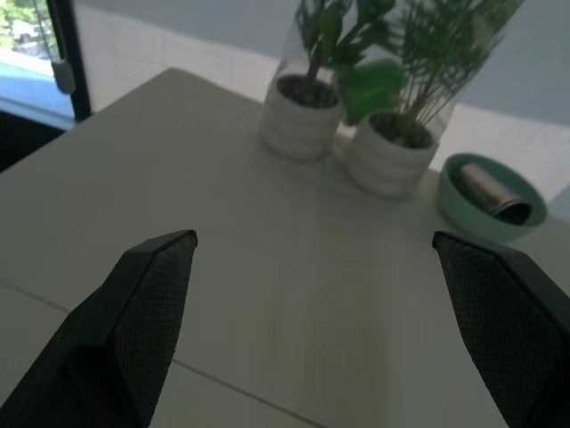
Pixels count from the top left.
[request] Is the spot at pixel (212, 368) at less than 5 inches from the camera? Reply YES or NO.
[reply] NO
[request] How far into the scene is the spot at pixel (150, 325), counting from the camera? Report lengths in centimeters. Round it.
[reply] 7 centimeters
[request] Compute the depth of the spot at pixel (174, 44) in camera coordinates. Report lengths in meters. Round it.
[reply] 0.74 meters
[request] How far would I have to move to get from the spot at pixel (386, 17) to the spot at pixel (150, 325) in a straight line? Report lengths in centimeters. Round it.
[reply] 41 centimeters
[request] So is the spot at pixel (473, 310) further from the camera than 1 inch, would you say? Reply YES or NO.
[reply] YES
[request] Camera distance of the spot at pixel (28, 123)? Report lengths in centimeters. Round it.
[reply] 83 centimeters
